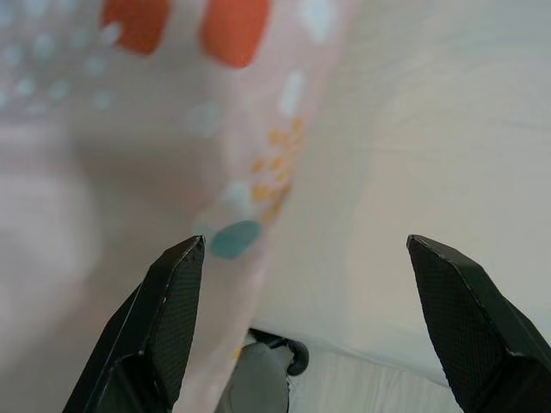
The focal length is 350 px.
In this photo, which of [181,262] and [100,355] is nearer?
[100,355]

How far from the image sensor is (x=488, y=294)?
7.6cm

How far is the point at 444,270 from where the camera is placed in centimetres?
9.0

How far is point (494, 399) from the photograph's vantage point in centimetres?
7.1

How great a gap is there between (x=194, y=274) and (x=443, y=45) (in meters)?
0.25

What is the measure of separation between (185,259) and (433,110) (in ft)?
0.74

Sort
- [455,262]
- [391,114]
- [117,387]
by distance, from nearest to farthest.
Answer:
[117,387] → [455,262] → [391,114]

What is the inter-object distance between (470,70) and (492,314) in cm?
23.8

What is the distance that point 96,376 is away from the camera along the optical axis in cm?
6.4

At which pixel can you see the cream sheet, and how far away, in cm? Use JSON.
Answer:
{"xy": [430, 129], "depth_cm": 25.1}

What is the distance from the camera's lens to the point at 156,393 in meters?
0.07

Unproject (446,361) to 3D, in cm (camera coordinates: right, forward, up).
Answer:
(4.3, 8.7, -4.0)

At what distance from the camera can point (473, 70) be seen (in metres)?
0.25

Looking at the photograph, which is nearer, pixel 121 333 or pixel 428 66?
pixel 121 333

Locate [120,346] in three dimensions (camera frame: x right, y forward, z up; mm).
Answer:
(-30, 68, -28)

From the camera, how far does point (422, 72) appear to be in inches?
9.91

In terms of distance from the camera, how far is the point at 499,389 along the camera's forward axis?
6.9cm

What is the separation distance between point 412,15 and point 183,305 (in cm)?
26.0
